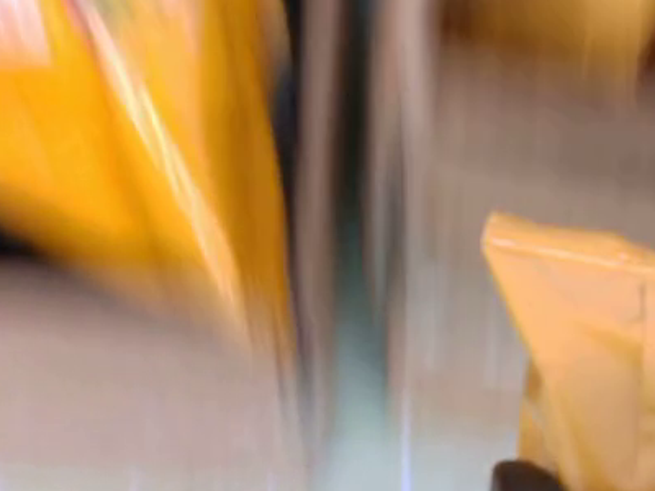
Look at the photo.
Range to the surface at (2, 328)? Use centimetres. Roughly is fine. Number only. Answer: 36
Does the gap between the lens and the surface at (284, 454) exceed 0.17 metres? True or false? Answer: True.
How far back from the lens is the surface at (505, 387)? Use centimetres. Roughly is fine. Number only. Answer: 33
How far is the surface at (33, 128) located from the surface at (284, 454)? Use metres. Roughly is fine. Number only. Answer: 0.17
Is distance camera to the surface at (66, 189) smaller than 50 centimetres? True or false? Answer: True.
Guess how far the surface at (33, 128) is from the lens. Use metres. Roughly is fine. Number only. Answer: 0.22
